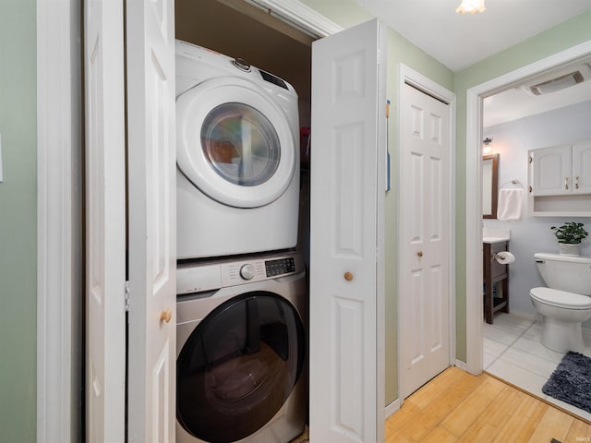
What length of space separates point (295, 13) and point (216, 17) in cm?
61

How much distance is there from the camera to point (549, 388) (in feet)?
5.46

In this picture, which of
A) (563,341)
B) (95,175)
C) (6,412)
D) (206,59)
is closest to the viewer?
(95,175)

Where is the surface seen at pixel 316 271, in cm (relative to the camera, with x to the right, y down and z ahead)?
(10, 23, 114)

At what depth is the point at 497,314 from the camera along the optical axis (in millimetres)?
2932

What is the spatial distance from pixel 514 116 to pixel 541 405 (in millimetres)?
2938

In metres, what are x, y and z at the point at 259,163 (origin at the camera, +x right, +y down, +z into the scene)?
(-0.16, -0.25, 1.05)

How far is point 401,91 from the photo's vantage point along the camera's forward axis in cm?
154

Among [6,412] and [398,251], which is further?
[398,251]

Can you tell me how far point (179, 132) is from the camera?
821 millimetres

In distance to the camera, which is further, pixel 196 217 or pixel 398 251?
pixel 398 251

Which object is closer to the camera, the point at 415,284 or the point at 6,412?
the point at 6,412

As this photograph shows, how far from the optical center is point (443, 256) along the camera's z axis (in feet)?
6.09

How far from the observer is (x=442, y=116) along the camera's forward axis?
1849mm

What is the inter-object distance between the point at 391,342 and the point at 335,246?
0.87 meters

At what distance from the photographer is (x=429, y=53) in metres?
1.72

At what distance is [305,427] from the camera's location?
1286 mm

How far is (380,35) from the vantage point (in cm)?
98

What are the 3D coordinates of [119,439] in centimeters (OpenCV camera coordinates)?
(-33, 41, 46)

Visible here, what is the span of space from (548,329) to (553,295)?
31 cm

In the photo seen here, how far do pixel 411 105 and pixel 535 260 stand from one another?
2.50 meters

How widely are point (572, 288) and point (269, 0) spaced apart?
136 inches

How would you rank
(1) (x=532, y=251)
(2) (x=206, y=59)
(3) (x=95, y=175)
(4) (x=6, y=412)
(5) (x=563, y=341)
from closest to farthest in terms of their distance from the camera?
1. (3) (x=95, y=175)
2. (4) (x=6, y=412)
3. (2) (x=206, y=59)
4. (5) (x=563, y=341)
5. (1) (x=532, y=251)
